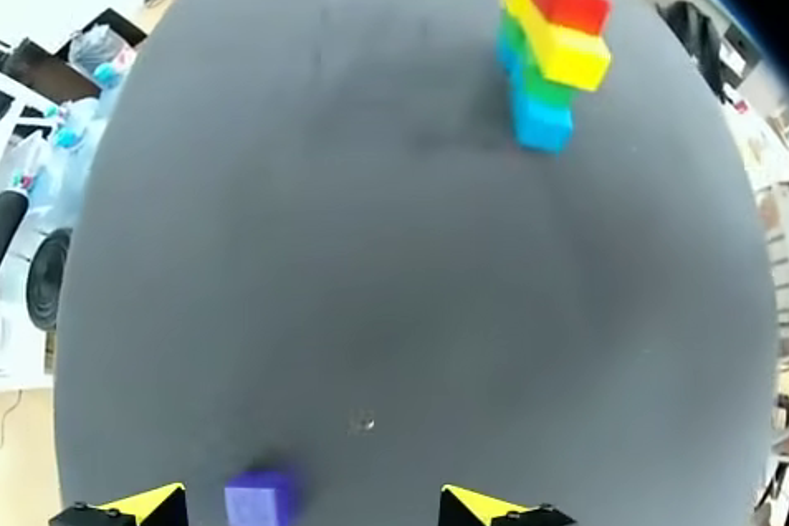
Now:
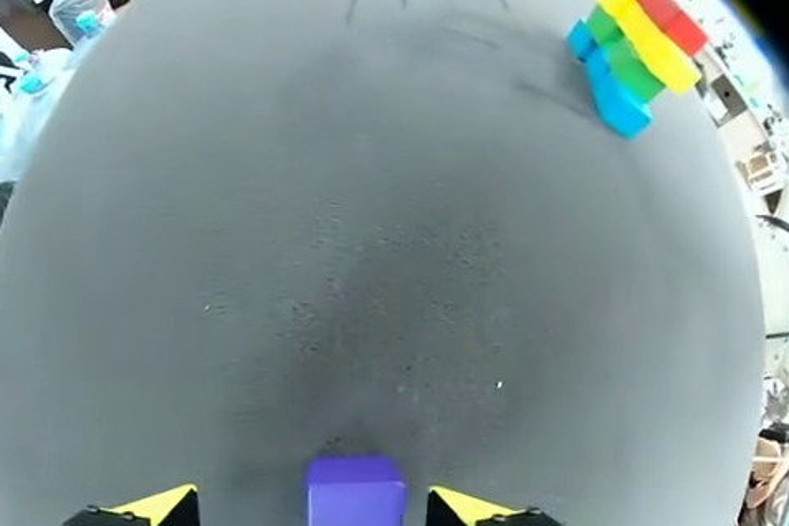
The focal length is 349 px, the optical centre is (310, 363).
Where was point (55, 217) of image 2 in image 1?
[92, 315]
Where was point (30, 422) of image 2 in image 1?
[92, 446]
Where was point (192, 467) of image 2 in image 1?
[182, 473]
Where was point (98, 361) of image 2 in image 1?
[128, 410]
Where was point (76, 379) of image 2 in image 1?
[117, 420]
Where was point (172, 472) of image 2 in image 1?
[175, 472]
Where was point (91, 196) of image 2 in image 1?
[111, 301]
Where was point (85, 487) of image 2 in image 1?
[126, 485]
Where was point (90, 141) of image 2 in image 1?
[104, 257]
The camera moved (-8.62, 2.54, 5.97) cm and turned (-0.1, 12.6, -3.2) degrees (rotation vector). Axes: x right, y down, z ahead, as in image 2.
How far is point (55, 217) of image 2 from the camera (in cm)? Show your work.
Same point in image 1: (92, 315)
Lens distortion: too large to triangulate
Depth ≈ 13.1 cm
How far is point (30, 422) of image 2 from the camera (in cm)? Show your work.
Same point in image 1: (92, 446)
Lens distortion: too large to triangulate
Depth ≈ 13.1 cm
